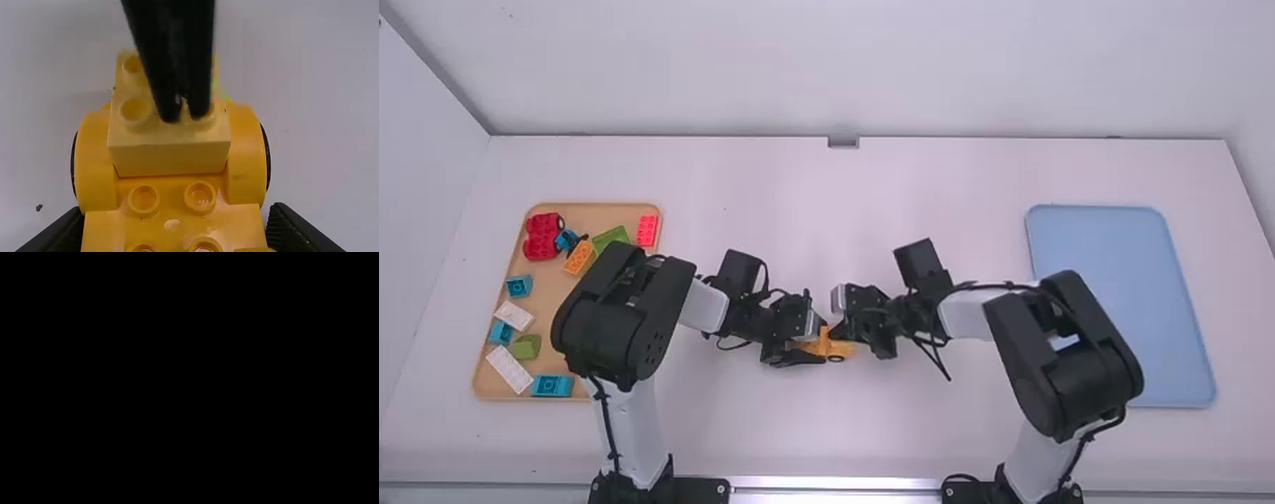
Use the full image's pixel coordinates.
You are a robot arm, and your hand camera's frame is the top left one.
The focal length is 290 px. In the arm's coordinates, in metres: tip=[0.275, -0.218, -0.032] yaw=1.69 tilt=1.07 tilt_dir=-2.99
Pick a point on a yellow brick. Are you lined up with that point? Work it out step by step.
Yellow brick: at (170, 156)
Spot straight below the gripper: (179, 221)
Offset right in the image ~ -0.001 m
Offset up in the image ~ 0.009 m
Image right, in the arm's axes = (cos(yaw), sin(yaw)) = (cos(1.69), sin(1.69)) = (-0.119, 0.993)
Image up, in the arm's axes = (-sin(yaw), cos(yaw)) = (-0.993, -0.119)
Move = offset right * image right + offset up * image up = -0.001 * (-0.119, 0.993) + 0.009 * (-0.993, -0.119) = (-0.009, -0.002) m
Target = tip + move = (0.275, -0.218) + (-0.009, -0.002) = (0.266, -0.220) m
Length of the move = sqrt((-0.009)**2 + (-0.002)**2) = 0.009 m
Lined up (within 0.02 m)? 0.009 < 0.02, so yes
